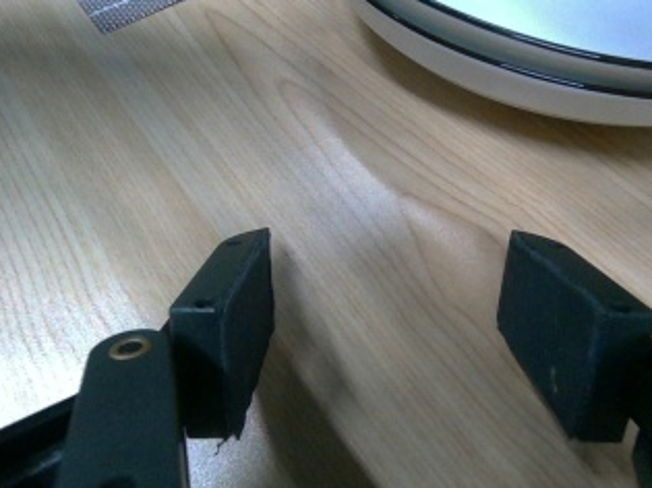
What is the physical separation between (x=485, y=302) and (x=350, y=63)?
9.4 centimetres

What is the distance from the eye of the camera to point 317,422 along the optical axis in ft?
0.314

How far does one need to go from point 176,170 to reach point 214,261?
0.060m

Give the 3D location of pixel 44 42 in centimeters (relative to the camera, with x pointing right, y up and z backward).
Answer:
(-10.1, 7.2, -16.4)

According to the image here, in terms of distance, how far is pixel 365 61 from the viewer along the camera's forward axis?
0.154m

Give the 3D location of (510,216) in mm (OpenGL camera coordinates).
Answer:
(50, 8, -120)

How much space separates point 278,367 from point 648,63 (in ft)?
0.336

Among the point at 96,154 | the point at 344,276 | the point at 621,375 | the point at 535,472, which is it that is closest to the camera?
the point at 621,375

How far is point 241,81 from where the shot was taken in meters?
0.150

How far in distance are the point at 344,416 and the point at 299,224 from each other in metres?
0.051

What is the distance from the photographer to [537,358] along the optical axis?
0.079 metres

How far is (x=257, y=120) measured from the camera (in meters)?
0.141

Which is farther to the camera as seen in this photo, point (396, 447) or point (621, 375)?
point (396, 447)

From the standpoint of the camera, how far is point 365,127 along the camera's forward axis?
5.45 inches

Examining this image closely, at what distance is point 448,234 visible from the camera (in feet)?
0.387

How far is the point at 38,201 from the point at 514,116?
142mm

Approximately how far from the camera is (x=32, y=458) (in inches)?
2.47

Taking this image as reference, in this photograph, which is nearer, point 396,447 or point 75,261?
point 396,447

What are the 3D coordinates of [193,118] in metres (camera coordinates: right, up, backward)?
(-0.041, 0.039, -0.142)

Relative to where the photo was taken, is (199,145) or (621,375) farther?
(199,145)

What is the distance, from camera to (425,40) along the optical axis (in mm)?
111

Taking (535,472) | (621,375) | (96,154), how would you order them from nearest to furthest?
(621,375) → (535,472) → (96,154)

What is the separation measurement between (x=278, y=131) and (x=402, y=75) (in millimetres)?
47
